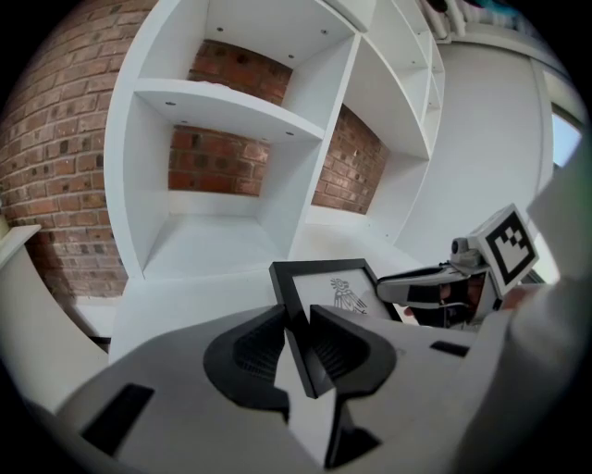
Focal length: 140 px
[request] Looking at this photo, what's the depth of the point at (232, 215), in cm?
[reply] About 40.5 cm.
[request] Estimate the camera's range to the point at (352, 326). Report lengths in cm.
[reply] About 7.0 cm.
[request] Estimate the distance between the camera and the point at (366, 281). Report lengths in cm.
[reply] About 16.4 cm.
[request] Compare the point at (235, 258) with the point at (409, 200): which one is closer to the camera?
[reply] The point at (235, 258).
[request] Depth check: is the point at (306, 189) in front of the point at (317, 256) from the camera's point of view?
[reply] Yep.
